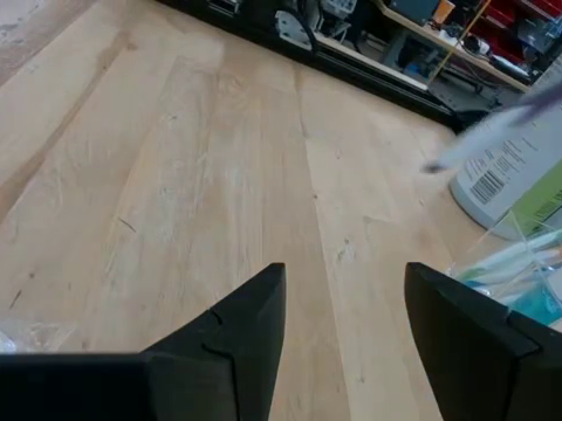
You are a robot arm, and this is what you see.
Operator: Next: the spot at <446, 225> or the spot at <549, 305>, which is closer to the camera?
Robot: The nearer one is the spot at <549, 305>.
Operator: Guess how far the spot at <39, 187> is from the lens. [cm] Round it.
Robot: Close to 22 centimeters.
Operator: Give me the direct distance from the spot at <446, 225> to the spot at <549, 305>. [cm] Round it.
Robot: ~17 centimeters
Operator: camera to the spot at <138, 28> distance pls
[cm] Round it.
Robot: The camera is 42 centimeters from the spot at <138, 28>.
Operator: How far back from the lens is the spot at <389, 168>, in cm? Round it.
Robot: Around 42 centimeters.
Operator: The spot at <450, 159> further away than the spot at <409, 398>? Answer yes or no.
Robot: Yes
